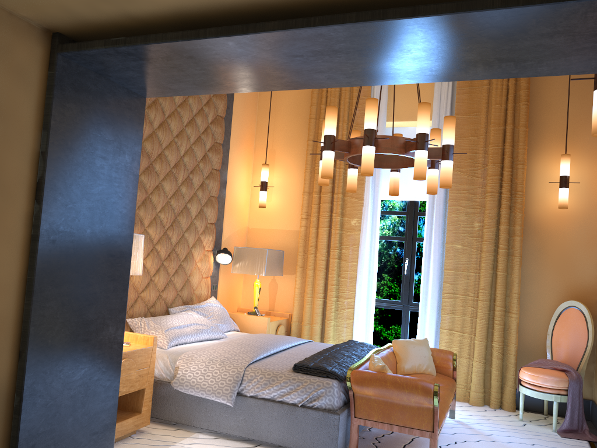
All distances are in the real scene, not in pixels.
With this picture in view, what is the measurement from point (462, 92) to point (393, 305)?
249 cm

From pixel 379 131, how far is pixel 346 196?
2.74 ft

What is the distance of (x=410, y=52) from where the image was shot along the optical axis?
6.13 ft

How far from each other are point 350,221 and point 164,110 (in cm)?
237

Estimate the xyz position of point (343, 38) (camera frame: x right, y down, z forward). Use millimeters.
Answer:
(157, -682, 1792)

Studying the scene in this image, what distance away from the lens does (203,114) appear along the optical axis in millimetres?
5283

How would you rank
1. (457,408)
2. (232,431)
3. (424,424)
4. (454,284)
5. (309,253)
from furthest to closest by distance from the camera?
(309,253) > (454,284) > (457,408) > (232,431) > (424,424)

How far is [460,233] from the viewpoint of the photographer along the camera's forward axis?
5.44 metres

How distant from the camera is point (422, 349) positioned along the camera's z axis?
4646 mm

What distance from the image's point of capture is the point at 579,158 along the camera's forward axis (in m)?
5.22

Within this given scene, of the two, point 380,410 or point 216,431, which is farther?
point 216,431

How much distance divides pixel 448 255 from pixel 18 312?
14.3ft

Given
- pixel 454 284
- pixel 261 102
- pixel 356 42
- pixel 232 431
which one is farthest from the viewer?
pixel 261 102

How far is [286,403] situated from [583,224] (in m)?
3.57

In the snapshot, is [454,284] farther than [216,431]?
Yes

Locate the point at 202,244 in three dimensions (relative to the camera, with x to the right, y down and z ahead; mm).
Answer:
(-1006, 102, 5390)

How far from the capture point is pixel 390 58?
193 centimetres

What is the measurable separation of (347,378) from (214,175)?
9.40ft

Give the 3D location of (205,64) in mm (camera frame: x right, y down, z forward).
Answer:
(-386, -706, 2143)

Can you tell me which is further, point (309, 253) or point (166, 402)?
point (309, 253)

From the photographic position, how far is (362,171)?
3.54m

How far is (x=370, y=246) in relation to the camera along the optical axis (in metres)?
5.86

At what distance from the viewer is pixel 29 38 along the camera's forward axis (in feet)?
6.78
